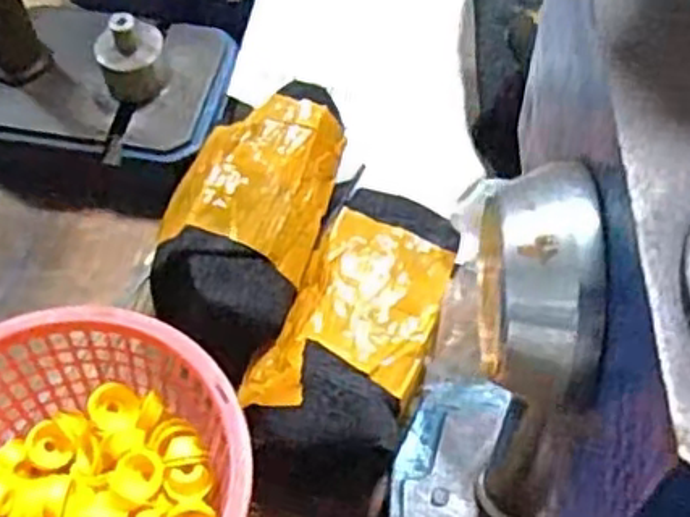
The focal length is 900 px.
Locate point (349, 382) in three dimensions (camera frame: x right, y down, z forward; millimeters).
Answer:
(2, 61, 447)

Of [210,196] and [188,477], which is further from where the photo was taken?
[210,196]

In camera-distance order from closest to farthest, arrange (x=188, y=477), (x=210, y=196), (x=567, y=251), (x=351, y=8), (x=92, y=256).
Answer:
(x=567, y=251) → (x=188, y=477) → (x=210, y=196) → (x=92, y=256) → (x=351, y=8)

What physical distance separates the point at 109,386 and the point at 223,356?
0.063 meters

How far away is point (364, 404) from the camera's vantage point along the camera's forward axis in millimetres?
444

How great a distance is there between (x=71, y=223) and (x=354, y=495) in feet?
0.844

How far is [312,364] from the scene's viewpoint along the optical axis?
0.451 meters

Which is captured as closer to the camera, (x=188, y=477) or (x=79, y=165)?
(x=188, y=477)

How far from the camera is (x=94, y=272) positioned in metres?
0.576

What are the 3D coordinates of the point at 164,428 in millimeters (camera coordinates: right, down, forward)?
(-91, 86, 453)

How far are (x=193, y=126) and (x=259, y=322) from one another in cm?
16.3

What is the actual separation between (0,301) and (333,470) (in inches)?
9.47

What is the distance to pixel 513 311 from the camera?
0.162m

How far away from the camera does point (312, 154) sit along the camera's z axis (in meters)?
0.510

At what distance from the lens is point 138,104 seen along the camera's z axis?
1.922 ft

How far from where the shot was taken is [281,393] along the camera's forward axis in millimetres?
452

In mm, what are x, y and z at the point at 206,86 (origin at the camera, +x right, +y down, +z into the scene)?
(-93, -115, 599)

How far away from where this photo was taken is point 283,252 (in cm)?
49.1

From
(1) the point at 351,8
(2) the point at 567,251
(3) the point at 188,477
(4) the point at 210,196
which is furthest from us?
(1) the point at 351,8

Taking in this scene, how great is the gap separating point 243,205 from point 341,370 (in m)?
0.107

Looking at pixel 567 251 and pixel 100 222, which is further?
pixel 100 222

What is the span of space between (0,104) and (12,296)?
12.8 centimetres

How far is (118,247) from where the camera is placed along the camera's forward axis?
0.579m
